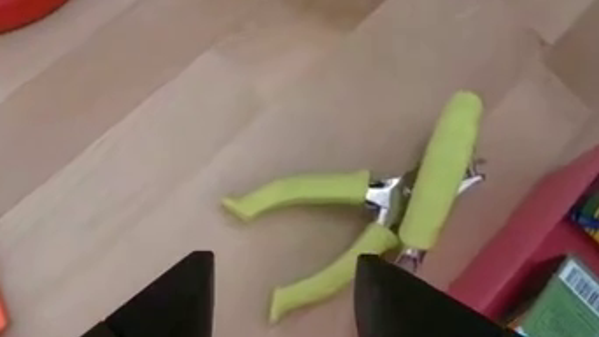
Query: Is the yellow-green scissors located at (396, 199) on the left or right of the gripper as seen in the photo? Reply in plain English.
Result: Hmm, right.
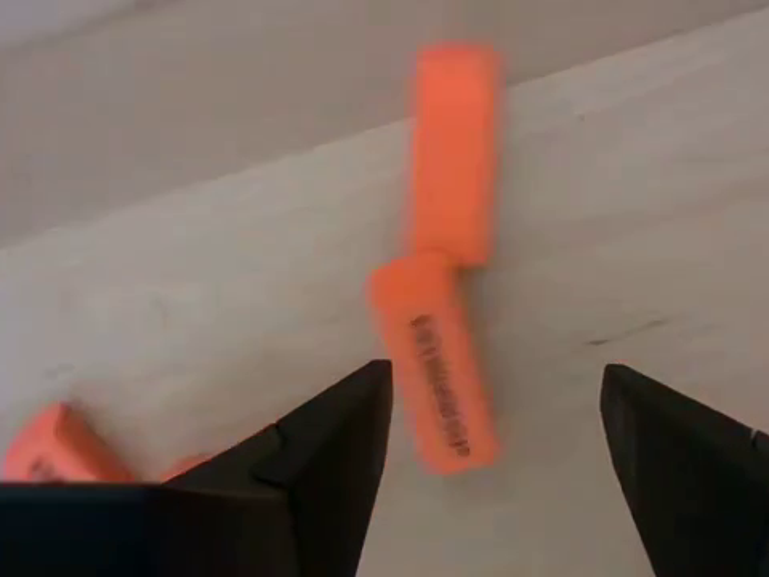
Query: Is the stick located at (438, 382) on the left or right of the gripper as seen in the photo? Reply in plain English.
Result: Hmm, left.
